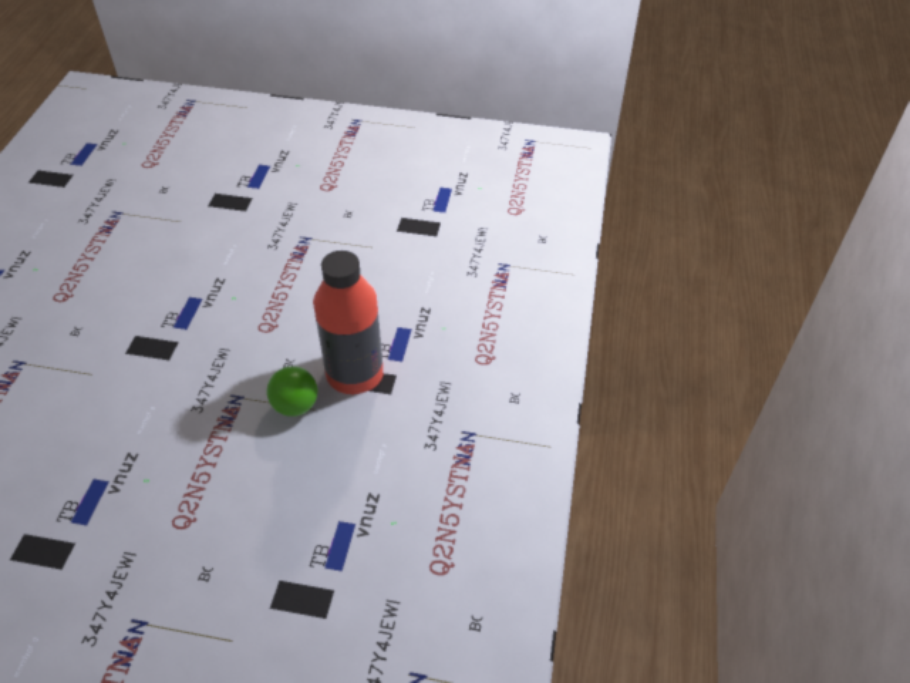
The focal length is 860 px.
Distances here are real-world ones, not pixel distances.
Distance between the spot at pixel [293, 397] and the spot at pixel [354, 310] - 9.4 cm
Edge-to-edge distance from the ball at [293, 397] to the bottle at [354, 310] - 1.5 cm
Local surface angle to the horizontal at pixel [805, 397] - 90 deg
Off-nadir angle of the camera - 40 deg
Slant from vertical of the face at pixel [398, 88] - 0 deg
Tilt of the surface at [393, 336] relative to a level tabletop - 0 deg
